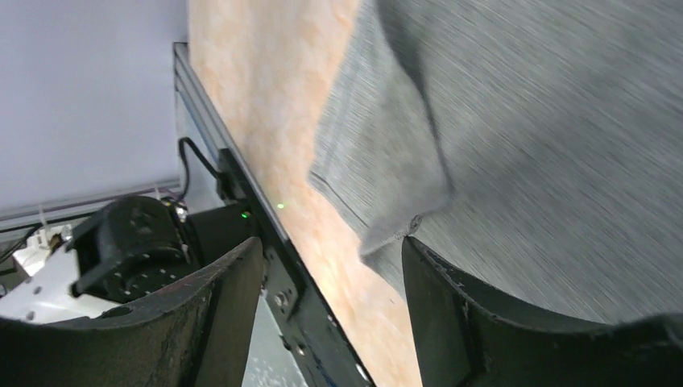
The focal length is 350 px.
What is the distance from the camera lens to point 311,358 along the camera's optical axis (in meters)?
0.32

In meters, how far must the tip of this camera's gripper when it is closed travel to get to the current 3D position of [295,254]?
0.17

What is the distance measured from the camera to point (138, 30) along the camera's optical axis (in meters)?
0.46

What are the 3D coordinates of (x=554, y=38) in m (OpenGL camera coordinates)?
(0.067, 0.050, -0.109)

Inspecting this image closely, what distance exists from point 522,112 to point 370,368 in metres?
0.21

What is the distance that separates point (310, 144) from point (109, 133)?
451 millimetres

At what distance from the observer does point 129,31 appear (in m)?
0.45

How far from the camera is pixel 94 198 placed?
60.4 cm

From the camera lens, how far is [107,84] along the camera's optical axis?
48.6cm

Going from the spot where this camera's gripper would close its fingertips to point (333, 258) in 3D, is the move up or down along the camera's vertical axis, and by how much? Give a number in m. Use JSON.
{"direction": "down", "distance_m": 0.027}

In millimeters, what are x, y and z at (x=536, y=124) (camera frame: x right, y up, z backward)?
(67, 25, -119)

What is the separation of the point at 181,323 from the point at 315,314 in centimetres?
24.9

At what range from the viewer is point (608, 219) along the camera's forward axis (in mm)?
108

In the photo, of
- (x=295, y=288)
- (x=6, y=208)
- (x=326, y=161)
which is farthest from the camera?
(x=6, y=208)

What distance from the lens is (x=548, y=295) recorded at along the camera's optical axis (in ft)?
0.43

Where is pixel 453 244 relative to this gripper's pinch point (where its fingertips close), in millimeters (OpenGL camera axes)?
(56, -2, -13)

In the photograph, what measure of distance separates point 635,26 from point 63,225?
740 millimetres

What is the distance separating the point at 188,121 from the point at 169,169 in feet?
0.60

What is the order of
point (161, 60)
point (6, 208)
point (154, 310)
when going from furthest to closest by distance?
1. point (6, 208)
2. point (161, 60)
3. point (154, 310)

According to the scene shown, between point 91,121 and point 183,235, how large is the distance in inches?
12.98

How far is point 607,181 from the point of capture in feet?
0.35

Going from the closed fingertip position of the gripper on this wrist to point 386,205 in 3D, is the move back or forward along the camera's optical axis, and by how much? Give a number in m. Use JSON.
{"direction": "forward", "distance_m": 0.047}

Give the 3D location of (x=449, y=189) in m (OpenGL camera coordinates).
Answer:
(0.048, 0.003, -0.157)

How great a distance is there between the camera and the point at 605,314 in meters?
0.12

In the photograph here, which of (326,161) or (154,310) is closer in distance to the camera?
(154,310)

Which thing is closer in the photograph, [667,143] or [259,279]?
[667,143]

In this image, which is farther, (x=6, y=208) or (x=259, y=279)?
(x=6, y=208)
